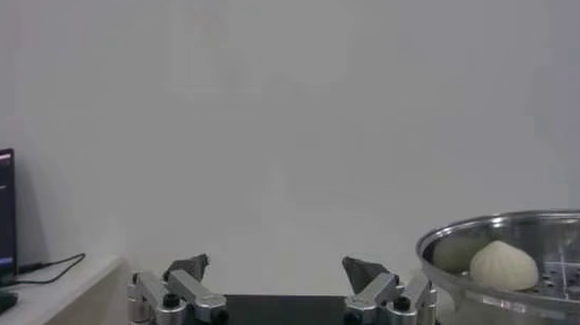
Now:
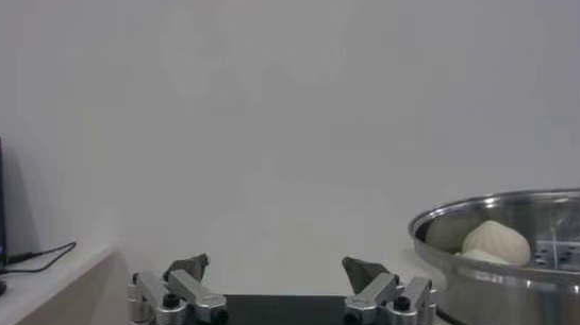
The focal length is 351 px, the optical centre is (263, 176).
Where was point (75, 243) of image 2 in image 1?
[83, 254]
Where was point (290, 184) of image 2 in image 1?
[297, 198]
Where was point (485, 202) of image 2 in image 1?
[493, 221]
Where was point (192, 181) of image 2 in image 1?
[200, 194]
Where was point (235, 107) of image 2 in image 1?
[244, 122]
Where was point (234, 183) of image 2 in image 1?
[242, 197]
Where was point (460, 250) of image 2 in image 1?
[467, 270]
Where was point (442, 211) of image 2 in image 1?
[449, 230]
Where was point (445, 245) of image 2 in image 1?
[452, 266]
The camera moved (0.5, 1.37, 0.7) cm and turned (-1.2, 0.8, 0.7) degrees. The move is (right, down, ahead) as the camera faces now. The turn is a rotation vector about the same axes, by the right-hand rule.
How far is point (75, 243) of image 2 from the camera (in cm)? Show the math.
Match in image 1: (83, 254)
Lens distortion: small
Corrected for the turn = (83, 254) rotated by (1.2, -0.8, -0.7) degrees = (79, 249)
Disparity in y = 249 - 243 = 6 px, too small to triangulate
Depth ~ 71.8 cm
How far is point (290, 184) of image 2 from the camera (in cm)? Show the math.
Match in image 1: (297, 198)
Lens distortion: small
Corrected for the turn = (297, 198) rotated by (1.2, -0.8, -0.7) degrees = (292, 190)
Disparity in y = 190 - 184 = 6 px, too small to triangulate
Depth ~ 70.0 cm
